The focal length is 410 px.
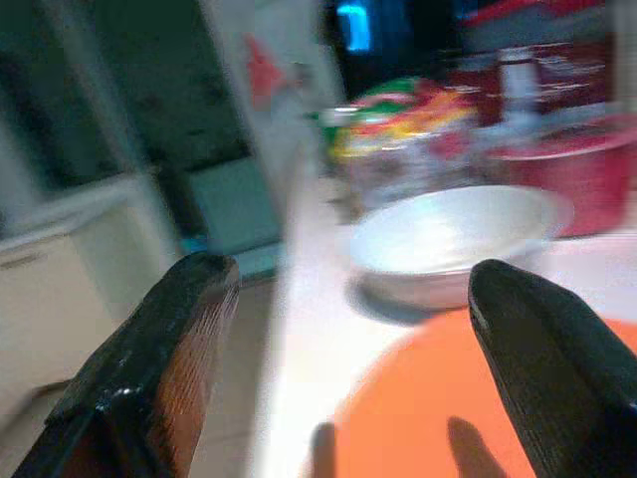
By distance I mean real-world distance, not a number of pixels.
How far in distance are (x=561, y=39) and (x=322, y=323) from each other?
0.41 meters

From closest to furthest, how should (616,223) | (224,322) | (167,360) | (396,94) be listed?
1. (167,360)
2. (224,322)
3. (616,223)
4. (396,94)

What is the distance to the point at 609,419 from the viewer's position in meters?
0.06

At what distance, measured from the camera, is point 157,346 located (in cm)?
6.3

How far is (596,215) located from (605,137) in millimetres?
66

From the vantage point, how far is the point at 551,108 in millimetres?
420

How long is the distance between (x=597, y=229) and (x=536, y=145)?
0.10m

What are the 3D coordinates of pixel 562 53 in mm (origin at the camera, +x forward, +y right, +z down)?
(417, 246, -188)

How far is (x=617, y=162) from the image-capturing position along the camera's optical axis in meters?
0.33

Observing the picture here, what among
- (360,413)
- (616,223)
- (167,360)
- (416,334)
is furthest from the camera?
(616,223)

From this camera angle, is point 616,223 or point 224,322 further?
point 616,223

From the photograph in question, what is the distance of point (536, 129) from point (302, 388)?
14.09 inches

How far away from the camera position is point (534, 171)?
0.35 m

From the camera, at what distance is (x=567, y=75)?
412mm

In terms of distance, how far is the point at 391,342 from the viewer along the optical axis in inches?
11.90

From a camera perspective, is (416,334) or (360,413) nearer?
(360,413)

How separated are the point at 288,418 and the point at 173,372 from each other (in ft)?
0.72

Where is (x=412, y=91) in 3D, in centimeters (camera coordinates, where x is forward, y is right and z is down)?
(50.9, 11.2, -18.2)

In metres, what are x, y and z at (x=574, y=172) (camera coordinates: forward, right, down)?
(0.339, 0.210, -0.054)

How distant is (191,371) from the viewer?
7.1 cm

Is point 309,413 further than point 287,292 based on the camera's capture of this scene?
No

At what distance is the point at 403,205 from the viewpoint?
1.268 ft
